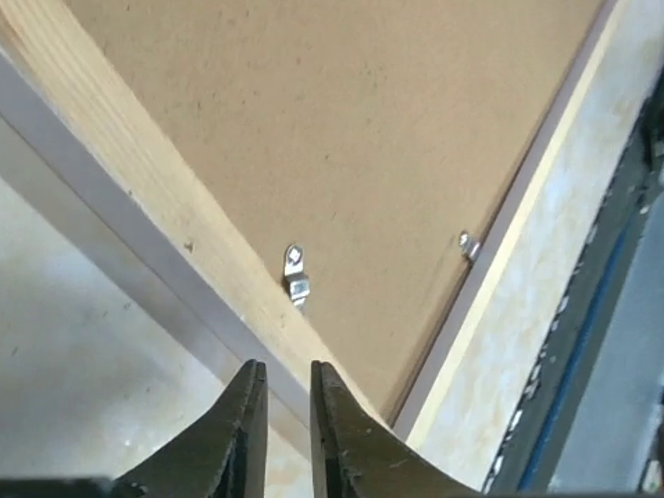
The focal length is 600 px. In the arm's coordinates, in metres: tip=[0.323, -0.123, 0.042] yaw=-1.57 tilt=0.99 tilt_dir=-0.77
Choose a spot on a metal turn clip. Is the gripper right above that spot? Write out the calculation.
Metal turn clip: pixel (296, 273)
Spot straight below the gripper: (206, 351)
Offset right in the picture ≈ 0.027 m
Offset up in the picture ≈ 0.020 m
Picture right, in the arm's axes = (cos(yaw), sin(yaw)) = (cos(-1.57), sin(-1.57)) = (0.001, -1.000)
Picture up, in the arm's axes = (-sin(yaw), cos(yaw)) = (1.000, 0.001)
Move = offset right · picture right + offset up · picture up = 0.027 · (0.001, -1.000) + 0.020 · (1.000, 0.001) = (0.020, -0.027) m
New position = tip + move = (0.323, -0.123) + (0.020, -0.027) = (0.343, -0.150) m
Length of the move = √(0.020² + (-0.027)²) = 0.034 m
Lined up (within 0.02 m)? 0.034 ≥ 0.02, so no
